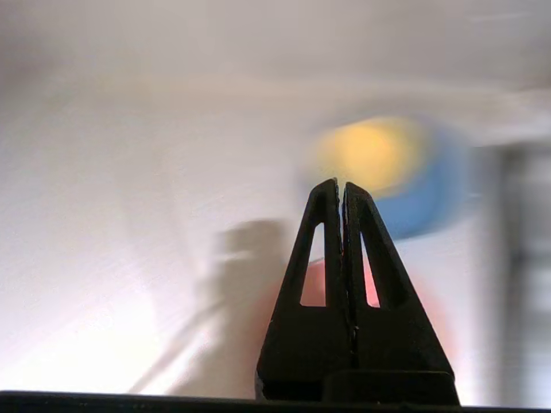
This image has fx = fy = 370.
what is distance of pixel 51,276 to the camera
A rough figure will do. Around 55 centimeters.
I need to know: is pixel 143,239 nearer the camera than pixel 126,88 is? Yes.
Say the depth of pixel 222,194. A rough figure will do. Around 57 centimeters.
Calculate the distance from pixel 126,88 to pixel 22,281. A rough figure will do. Around 39 centimeters.
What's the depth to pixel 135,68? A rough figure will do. Around 71 centimeters.
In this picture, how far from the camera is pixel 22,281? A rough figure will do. Around 56 centimeters.
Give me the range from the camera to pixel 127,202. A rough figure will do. Around 60 centimeters.
